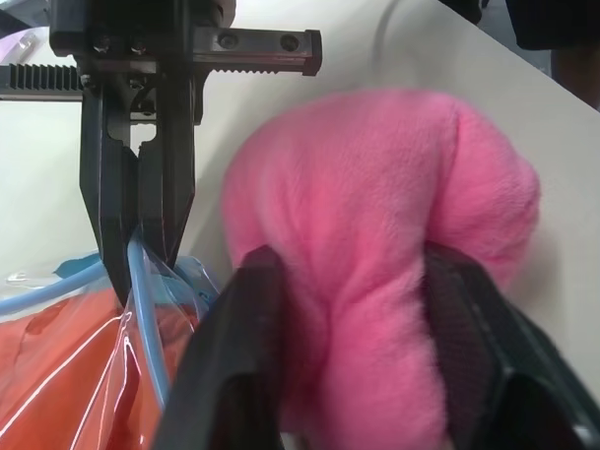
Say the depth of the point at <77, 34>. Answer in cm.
11.0 centimeters
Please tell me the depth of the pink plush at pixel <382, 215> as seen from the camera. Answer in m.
0.080 meters
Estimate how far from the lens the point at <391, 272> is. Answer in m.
0.079 meters
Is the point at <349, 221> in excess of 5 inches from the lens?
No
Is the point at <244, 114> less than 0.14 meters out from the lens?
No
